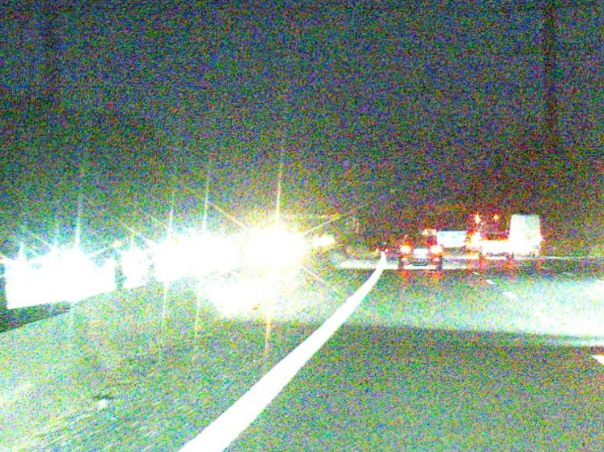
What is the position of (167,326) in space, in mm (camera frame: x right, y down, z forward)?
(-1799, 1332, 36847)

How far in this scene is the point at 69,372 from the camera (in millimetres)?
23233

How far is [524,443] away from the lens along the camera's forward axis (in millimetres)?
20387

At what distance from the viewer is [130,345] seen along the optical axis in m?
32.0

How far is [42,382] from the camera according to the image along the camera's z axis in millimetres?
21132

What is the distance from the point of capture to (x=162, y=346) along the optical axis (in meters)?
34.9

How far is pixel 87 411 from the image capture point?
2311cm

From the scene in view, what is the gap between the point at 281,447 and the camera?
779 inches

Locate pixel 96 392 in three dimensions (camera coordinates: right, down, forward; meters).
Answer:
(-1.81, 1.47, 24.29)

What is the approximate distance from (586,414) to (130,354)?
8.73m

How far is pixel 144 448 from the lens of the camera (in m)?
19.6

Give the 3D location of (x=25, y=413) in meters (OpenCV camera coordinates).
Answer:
(-1.97, 1.33, 19.68)

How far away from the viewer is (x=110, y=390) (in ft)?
83.2
